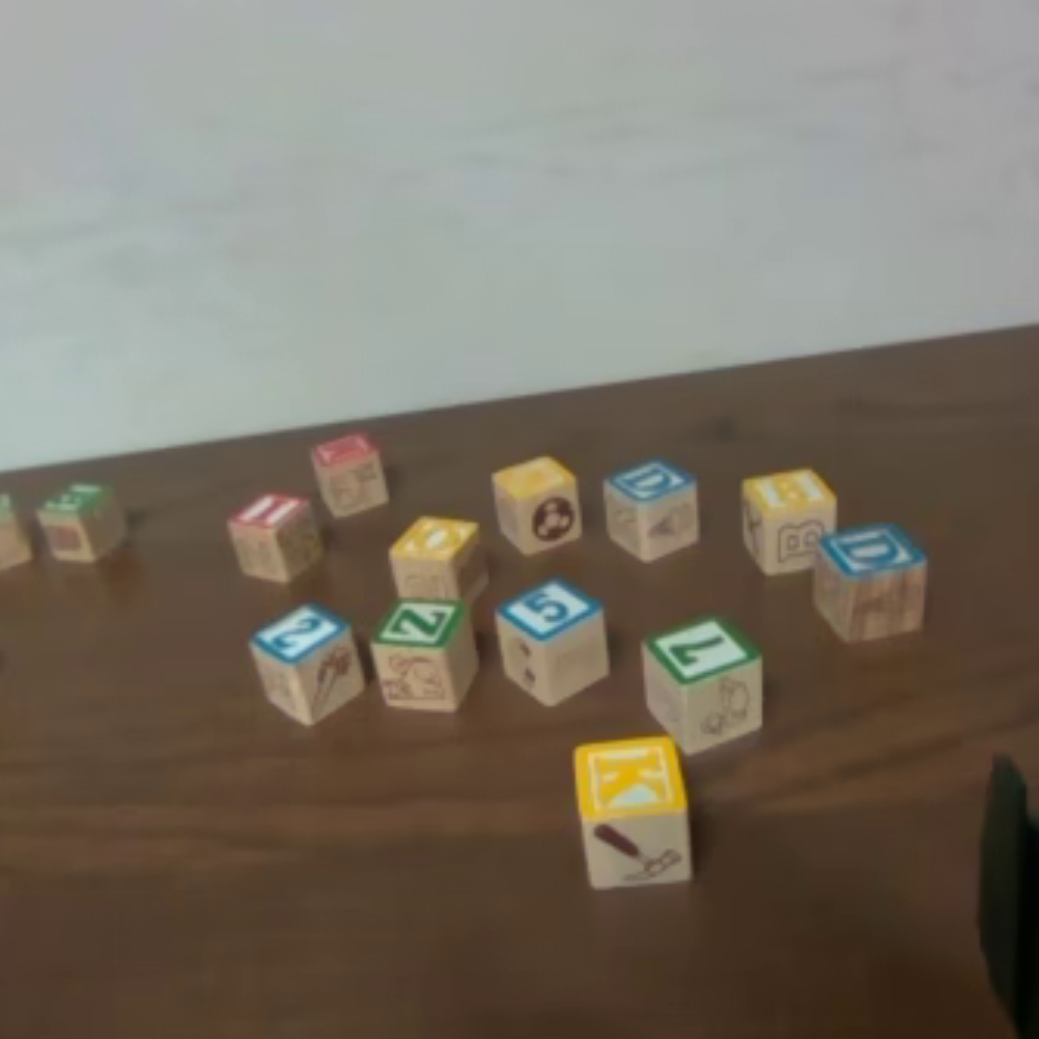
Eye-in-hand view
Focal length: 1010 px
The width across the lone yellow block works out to 1.2 inches.
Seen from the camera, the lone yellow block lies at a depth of 11.2 inches.
